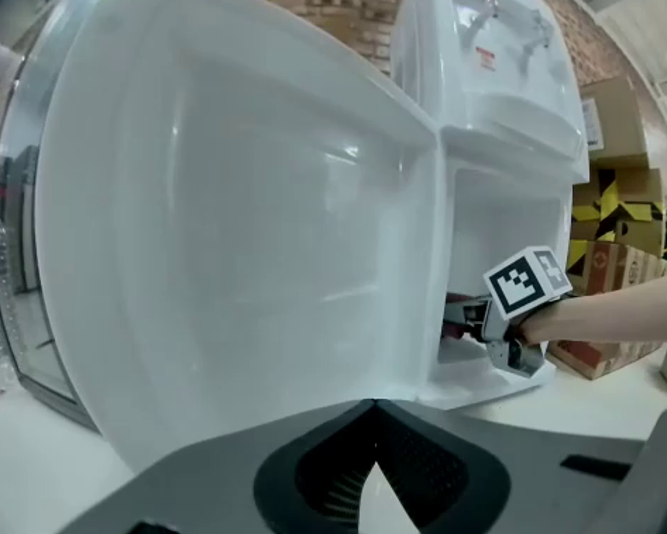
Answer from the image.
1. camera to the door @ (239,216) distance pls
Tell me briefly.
About 12.4 cm from the camera.
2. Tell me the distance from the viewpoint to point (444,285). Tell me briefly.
Estimated at 24.5 cm.
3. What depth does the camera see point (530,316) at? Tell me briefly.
18.0 cm or so.
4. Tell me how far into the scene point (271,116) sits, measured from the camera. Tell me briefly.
I'd say 12.6 cm.
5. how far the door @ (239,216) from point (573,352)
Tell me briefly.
That's roughly 66.3 cm.
